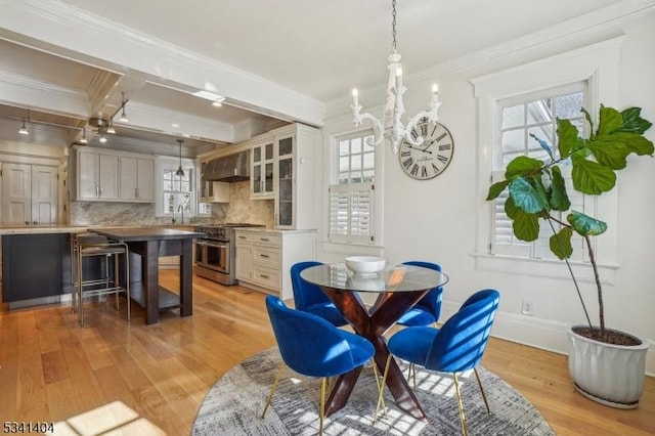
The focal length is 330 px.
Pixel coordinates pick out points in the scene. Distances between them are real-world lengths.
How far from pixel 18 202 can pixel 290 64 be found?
6055 millimetres

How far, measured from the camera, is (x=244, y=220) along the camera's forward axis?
6.46m

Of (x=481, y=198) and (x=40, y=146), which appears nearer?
(x=481, y=198)

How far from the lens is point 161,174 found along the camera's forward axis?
6980 millimetres

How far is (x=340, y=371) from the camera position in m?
1.65

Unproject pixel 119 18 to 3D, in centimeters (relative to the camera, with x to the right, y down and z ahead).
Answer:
(-168, -161, 264)

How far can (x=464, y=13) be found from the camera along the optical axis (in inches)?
101

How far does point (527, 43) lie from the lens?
9.51 feet

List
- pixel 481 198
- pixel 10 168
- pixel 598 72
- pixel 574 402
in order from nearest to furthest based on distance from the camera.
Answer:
pixel 574 402 < pixel 598 72 < pixel 481 198 < pixel 10 168

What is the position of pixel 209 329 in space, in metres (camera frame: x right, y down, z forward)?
(-1.21, 1.14, 3.36)

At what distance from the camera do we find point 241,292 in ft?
16.2

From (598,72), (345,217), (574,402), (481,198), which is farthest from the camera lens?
(345,217)

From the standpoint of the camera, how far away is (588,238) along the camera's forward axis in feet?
7.84

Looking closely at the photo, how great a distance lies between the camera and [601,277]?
8.45 ft

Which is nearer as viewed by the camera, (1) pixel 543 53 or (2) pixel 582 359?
(2) pixel 582 359

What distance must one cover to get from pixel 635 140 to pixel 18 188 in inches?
341

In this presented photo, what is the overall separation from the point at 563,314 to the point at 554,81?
1.98 metres

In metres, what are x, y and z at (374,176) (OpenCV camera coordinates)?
(0.58, -0.52, 4.07)

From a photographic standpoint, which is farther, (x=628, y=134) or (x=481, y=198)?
(x=481, y=198)

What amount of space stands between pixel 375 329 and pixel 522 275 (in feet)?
5.63

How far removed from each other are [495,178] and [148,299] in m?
3.70

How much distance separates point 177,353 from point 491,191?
2937 millimetres

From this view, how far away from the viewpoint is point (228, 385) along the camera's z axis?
2.25 meters
